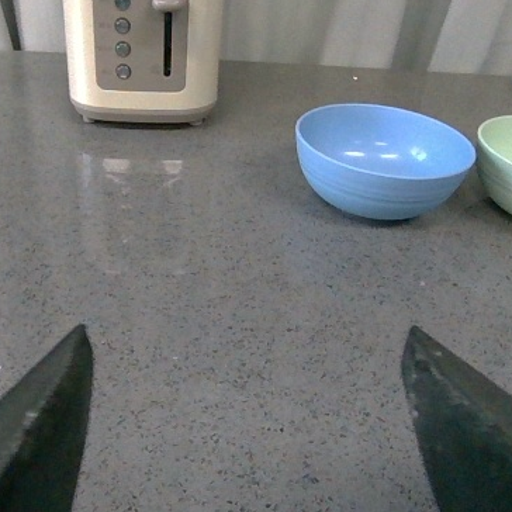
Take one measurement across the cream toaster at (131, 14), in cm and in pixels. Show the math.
True size ≈ 14.1 cm
Opposite edges: (65, 13), (221, 16)
Size in the image = √((221 − 65)² + (16 − 13)²) = 156 px
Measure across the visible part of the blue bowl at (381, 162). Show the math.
True size ≈ 11.7 cm
Opposite edges: (297, 152), (465, 173)
Size in the image = √((465 − 297)² + (173 − 152)²) = 169 px
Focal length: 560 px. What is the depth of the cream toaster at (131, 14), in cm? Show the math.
Depth = focal length × true size ÷ size in the image = 560 × 14.1 ÷ 156 = 50.6 cm
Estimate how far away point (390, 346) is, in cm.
32.0
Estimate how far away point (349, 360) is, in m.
0.309
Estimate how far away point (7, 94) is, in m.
0.645
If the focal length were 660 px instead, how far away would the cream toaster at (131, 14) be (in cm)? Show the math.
Depth = focal length × true size ÷ size in the image = 660 × 14.1 ÷ 156 = 59.7 cm
